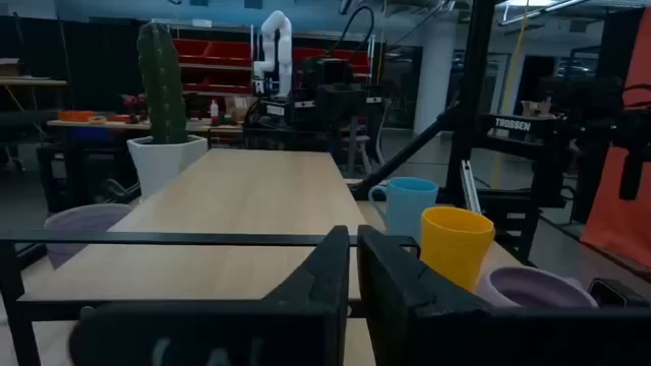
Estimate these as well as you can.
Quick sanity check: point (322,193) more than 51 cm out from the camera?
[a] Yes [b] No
[b] No

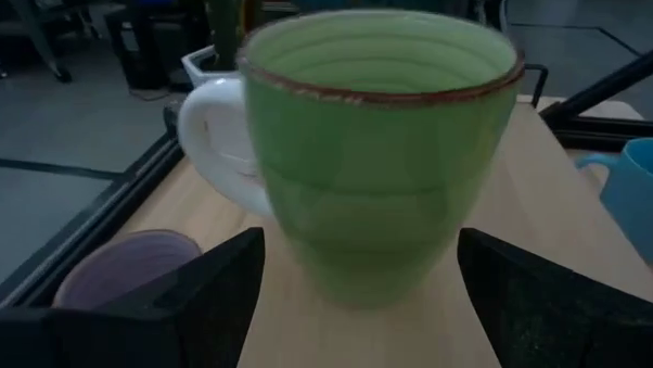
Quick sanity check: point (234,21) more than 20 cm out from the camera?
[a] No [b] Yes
[b] Yes

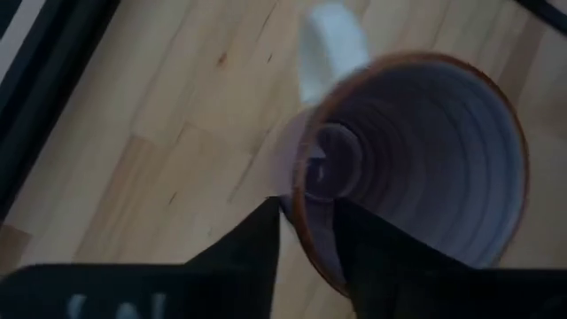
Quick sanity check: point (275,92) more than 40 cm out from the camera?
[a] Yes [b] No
[b] No

